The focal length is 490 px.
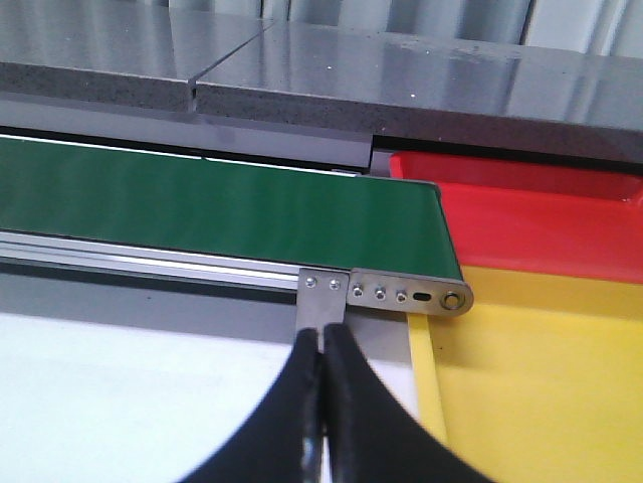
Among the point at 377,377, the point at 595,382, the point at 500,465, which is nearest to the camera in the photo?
the point at 377,377

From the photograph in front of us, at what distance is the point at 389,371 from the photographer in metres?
0.341

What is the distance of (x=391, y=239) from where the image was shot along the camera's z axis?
36.0cm

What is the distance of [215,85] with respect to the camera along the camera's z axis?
1.931ft

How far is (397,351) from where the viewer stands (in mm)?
359

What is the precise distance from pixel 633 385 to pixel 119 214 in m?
0.380

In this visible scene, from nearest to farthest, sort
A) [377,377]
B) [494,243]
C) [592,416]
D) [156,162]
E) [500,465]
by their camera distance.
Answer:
[377,377] → [500,465] → [592,416] → [156,162] → [494,243]

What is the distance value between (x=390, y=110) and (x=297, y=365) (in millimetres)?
523

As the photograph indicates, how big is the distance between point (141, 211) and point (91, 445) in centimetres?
15.9

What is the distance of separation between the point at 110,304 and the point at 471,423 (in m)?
0.271

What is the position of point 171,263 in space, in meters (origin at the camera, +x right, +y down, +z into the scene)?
(-0.097, 0.022, 0.329)

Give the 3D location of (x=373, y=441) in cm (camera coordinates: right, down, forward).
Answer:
(0.8, 2.9, 6.9)

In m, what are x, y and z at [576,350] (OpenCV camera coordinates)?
(0.191, 0.090, 0.371)

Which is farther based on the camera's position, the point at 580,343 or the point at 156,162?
the point at 156,162

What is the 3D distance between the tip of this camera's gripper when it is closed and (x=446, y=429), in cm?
21.8

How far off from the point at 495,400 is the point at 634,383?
107 mm

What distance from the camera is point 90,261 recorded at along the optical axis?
0.332 m

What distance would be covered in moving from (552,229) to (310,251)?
32.5cm

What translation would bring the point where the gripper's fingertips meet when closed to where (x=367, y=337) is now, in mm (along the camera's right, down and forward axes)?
(34, 48, 253)

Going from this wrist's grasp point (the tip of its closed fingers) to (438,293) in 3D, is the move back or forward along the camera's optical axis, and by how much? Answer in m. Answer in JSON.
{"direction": "forward", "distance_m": 0.204}

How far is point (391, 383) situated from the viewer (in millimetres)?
332

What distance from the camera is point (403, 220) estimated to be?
1.266 feet

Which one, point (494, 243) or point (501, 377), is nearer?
point (501, 377)

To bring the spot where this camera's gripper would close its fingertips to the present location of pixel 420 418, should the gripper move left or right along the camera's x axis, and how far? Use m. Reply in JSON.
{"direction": "right", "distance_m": 0.055}

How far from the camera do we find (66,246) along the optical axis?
329 mm

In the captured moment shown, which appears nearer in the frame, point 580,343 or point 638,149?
point 580,343

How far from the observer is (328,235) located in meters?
0.357
